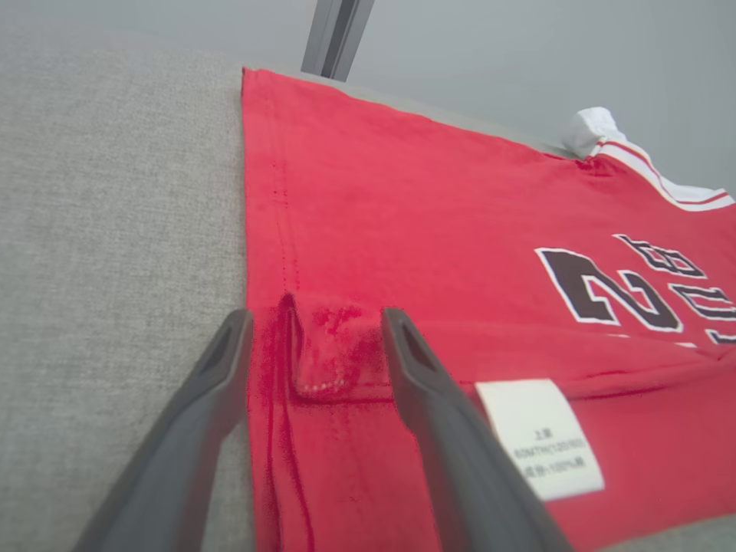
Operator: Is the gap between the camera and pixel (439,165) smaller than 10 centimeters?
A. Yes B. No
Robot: B
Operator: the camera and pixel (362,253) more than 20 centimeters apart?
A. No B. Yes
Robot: A
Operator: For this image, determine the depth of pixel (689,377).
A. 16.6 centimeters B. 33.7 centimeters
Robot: A
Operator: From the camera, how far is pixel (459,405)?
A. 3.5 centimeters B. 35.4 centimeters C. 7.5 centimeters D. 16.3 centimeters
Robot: C
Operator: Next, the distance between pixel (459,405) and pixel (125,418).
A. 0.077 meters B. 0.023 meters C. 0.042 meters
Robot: A
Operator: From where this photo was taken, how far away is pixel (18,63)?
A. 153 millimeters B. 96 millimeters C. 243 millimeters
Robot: A
